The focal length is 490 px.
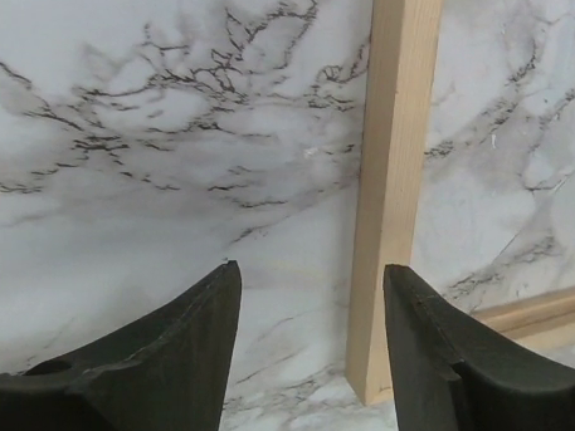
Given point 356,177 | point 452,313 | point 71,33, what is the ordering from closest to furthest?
point 452,313 → point 71,33 → point 356,177

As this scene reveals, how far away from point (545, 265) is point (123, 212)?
8.40 inches

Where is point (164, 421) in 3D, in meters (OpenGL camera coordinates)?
(-0.020, -0.033, -0.081)

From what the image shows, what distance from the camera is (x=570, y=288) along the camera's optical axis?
0.27 metres

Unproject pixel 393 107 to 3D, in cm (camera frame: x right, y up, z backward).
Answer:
(3.6, 3.7, -16.5)

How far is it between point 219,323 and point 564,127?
0.627ft

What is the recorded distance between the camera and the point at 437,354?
0.08m

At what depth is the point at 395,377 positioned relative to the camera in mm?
120

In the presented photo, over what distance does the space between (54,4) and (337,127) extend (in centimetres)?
9.6

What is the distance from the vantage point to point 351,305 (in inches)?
8.48

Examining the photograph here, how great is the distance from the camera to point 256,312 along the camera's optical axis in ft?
0.66

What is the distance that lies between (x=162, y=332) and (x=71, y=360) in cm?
1.7

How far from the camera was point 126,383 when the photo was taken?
2.67 inches

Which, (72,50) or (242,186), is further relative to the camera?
(242,186)

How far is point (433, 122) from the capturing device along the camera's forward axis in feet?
0.64

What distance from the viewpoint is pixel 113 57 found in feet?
0.49

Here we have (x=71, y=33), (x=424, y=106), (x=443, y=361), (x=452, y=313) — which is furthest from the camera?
(x=424, y=106)

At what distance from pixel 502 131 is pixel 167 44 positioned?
14.3 centimetres

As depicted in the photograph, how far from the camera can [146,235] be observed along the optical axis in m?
0.17

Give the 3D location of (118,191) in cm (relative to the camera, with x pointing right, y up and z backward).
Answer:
(-5.4, 0.8, -16.6)

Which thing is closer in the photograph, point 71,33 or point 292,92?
point 71,33

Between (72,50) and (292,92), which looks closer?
(72,50)

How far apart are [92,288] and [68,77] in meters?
0.07
